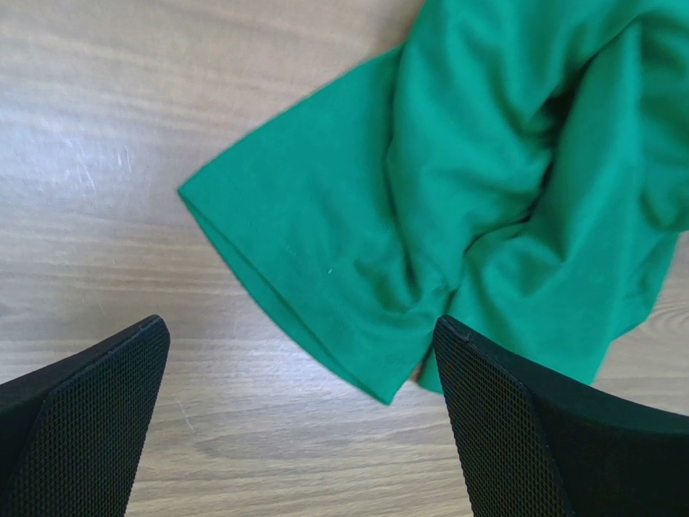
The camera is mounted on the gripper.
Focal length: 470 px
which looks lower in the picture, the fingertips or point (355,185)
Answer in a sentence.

The fingertips are lower in the picture.

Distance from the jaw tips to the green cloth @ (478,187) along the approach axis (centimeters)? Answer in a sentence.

Only counting the approach direction, the green cloth @ (478,187) is forward of the fingertip plane by 12.1 cm.

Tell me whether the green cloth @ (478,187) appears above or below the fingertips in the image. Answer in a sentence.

In the image, the green cloth @ (478,187) is above the fingertips.

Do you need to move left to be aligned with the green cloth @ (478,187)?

no

